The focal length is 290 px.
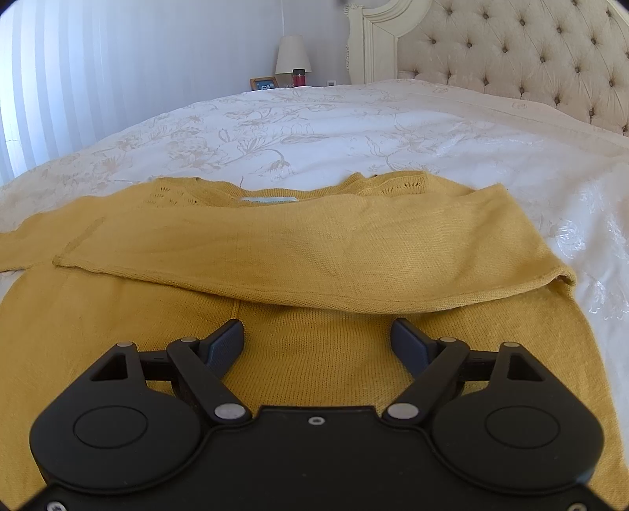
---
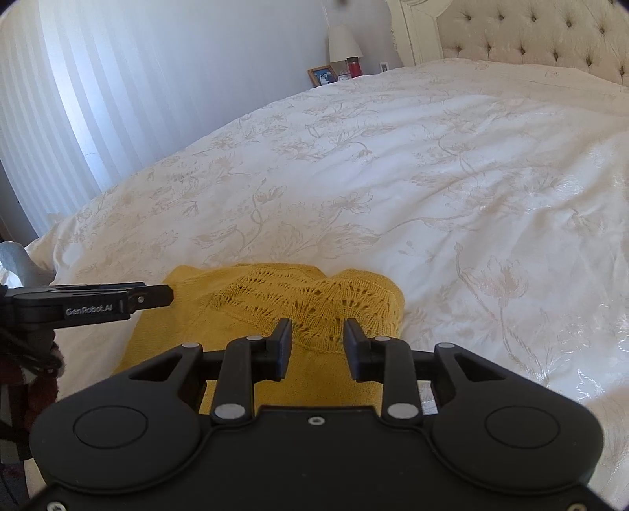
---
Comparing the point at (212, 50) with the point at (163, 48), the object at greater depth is the point at (212, 50).
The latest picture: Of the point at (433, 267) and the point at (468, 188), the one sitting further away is the point at (468, 188).
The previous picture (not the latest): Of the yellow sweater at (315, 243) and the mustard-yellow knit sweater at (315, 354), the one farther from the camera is the yellow sweater.
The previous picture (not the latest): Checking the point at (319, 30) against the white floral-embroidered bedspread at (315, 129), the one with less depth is the white floral-embroidered bedspread at (315, 129).
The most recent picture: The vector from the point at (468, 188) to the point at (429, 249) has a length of 11cm.
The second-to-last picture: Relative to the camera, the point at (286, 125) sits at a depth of 43cm.
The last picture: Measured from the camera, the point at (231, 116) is 139cm away.
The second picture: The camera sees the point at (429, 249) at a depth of 24cm.
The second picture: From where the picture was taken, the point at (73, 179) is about 108cm away.
